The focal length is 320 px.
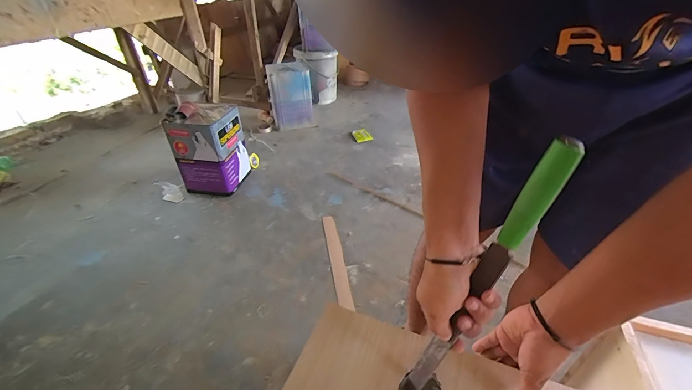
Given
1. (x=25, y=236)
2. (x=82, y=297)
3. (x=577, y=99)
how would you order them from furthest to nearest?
(x=25, y=236), (x=82, y=297), (x=577, y=99)

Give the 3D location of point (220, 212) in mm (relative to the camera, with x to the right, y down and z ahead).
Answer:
(-526, 73, 1327)

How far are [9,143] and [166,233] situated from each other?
4.598 ft

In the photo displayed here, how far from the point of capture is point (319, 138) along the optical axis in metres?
1.822

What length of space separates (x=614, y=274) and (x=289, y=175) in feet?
4.482

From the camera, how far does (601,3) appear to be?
201mm

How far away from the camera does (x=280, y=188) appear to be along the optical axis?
4.854 ft

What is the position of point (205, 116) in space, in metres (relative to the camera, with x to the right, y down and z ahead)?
(-0.581, -0.323, 1.311)

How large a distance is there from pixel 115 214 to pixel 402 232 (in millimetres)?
1181

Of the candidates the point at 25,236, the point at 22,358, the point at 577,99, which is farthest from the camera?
the point at 25,236

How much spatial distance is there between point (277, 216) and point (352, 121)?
0.900 meters

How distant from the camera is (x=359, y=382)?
0.414 meters

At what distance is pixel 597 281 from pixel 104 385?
40.93 inches

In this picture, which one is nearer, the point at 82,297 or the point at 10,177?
the point at 82,297

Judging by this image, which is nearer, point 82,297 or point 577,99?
point 577,99

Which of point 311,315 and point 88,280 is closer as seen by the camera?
point 311,315

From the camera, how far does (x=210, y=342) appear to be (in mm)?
874

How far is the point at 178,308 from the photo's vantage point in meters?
0.954

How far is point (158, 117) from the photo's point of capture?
7.072 feet

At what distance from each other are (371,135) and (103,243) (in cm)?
133.1

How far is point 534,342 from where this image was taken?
373 mm

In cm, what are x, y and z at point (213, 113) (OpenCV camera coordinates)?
(-55.7, -34.5, 134.2)

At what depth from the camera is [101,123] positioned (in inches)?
79.01
